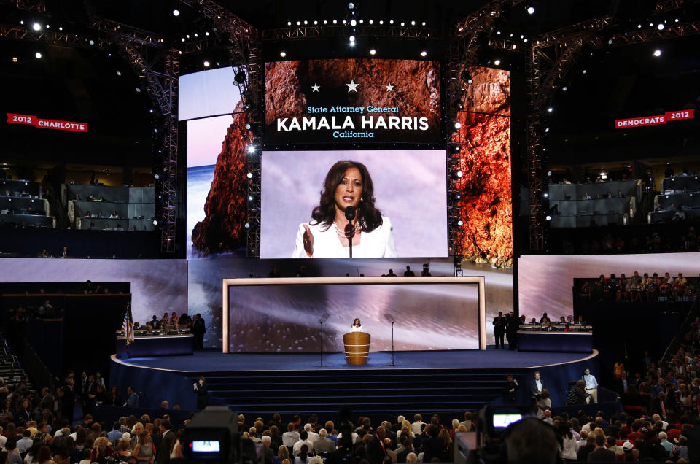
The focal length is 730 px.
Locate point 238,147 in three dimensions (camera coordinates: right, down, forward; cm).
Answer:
(-429, -325, 2823)

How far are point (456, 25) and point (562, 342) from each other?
12005 mm

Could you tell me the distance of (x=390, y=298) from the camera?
24781 mm

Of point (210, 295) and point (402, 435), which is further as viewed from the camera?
point (210, 295)

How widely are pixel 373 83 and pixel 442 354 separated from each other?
10.7 meters

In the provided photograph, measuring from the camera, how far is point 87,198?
33.2 m

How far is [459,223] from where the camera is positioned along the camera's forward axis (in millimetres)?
26656

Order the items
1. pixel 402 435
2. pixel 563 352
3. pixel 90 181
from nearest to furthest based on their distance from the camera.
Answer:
pixel 402 435 < pixel 563 352 < pixel 90 181

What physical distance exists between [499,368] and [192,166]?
15.7m

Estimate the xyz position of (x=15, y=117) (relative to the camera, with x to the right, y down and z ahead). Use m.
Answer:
(-14.04, -4.82, 30.77)

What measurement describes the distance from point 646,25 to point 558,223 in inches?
376

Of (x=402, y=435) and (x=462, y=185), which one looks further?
(x=462, y=185)

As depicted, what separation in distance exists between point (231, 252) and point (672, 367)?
625 inches

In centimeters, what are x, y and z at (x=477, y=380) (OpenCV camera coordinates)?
(322, 373, 1842)

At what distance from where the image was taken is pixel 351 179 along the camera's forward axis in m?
27.4

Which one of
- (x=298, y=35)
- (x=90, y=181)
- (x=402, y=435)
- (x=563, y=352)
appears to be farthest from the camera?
(x=90, y=181)

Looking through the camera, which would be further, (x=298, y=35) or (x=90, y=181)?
(x=90, y=181)

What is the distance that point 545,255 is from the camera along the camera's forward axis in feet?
93.1

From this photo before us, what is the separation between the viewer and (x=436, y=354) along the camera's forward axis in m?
23.4

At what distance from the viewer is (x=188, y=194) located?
29062 mm

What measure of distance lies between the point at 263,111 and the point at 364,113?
12.6ft

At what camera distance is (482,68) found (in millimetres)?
28734

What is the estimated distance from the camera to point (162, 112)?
2919 cm
